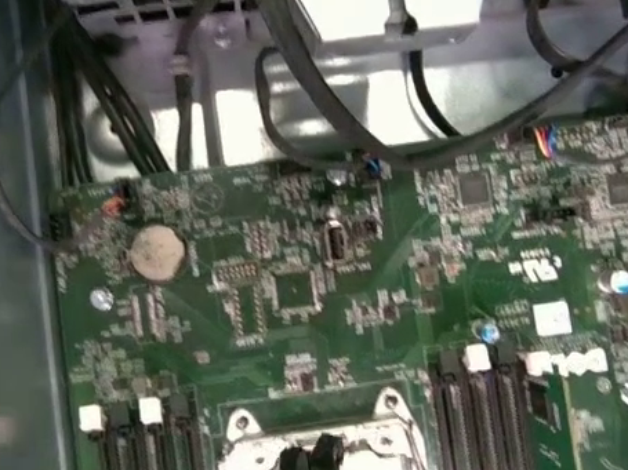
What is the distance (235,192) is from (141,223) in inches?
1.48

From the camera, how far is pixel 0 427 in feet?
0.50

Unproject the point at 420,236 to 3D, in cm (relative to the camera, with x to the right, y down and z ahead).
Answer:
(4.1, 0.1, 21.4)

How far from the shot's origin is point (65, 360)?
0.20 m

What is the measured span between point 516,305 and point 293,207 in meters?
0.09

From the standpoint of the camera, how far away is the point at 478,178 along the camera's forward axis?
0.22 meters

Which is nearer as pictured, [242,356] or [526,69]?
[242,356]

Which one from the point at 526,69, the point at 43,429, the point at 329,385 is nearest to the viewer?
the point at 43,429

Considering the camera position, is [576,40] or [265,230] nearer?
[265,230]

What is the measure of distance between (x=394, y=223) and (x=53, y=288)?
132 millimetres

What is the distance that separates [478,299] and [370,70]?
103 millimetres

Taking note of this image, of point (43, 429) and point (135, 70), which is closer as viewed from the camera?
point (43, 429)

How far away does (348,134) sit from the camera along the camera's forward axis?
0.548 feet

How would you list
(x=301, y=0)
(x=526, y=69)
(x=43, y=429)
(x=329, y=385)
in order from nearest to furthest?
1. (x=301, y=0)
2. (x=43, y=429)
3. (x=329, y=385)
4. (x=526, y=69)

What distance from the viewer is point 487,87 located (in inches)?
9.30

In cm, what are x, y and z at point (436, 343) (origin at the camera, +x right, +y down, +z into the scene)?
(4.7, 4.2, 21.1)

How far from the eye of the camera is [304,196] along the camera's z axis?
0.694ft

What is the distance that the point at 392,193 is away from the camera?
0.21m

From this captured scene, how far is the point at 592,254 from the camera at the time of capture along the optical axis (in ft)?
0.72

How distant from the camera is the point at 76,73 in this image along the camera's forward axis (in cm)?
22.2

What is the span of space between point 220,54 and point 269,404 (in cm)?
14.2

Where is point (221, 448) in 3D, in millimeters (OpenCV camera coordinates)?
(-34, 80, 200)

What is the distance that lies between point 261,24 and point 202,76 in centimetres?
3.3
